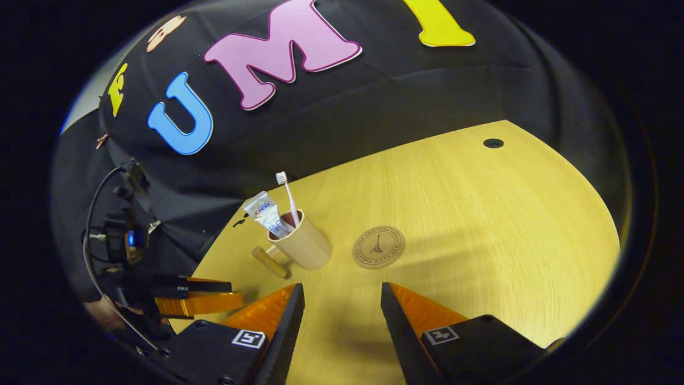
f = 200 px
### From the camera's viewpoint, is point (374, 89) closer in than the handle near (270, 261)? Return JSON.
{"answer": false}

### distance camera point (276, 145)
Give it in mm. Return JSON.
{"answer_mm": 558}

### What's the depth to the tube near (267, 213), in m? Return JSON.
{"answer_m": 0.30}

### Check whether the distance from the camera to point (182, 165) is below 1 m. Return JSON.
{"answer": true}

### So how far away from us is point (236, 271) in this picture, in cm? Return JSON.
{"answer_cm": 41}

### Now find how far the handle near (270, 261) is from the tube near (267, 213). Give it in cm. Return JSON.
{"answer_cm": 9}

